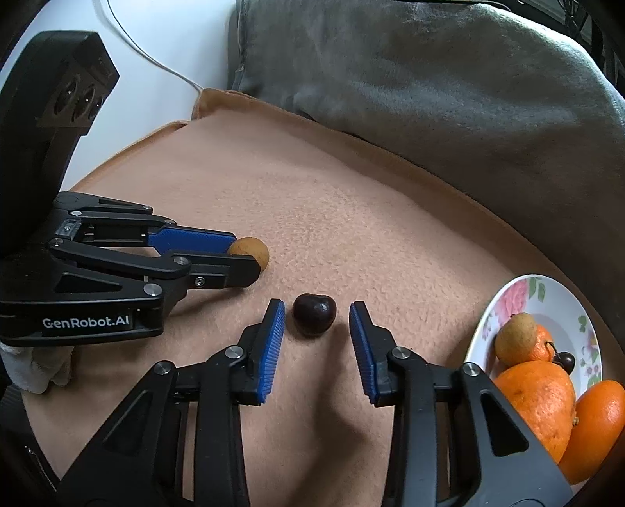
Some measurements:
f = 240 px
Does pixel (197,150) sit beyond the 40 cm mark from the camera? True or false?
False.

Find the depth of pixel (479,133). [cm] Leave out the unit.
13

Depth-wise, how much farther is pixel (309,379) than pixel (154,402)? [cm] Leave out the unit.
7

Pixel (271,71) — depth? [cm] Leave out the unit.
25

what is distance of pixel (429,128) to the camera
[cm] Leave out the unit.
15

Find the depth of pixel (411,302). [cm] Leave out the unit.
14

